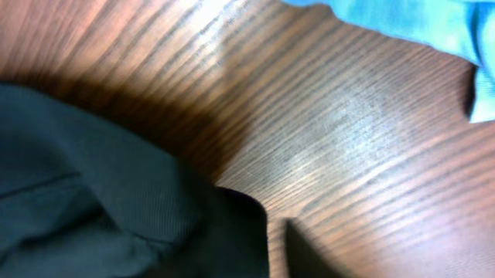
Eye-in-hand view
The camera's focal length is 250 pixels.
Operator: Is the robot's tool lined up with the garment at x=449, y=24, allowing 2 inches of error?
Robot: No
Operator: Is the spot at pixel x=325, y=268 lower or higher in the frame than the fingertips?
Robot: The spot at pixel x=325, y=268 is lower in the frame.
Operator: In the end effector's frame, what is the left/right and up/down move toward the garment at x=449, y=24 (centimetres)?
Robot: Move 8.4 centimetres right and 7.1 centimetres up.
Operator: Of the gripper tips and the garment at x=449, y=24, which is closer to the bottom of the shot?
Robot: The gripper tips are closer to the bottom edge than the garment at x=449, y=24.
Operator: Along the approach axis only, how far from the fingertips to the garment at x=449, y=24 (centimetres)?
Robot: 4.1 centimetres along the approach axis.
